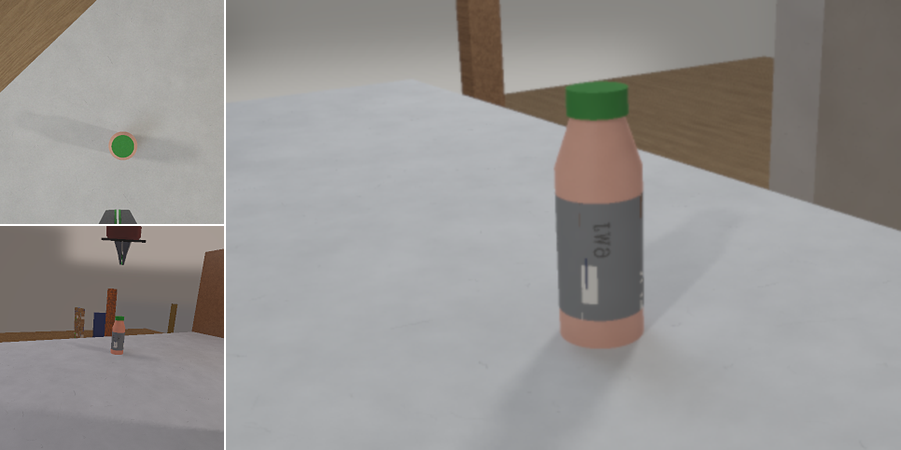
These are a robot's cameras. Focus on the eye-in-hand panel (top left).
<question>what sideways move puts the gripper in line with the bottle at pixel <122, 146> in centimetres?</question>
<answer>0.8 cm to the right</answer>
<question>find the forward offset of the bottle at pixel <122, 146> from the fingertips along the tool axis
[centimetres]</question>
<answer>~15.8 cm</answer>
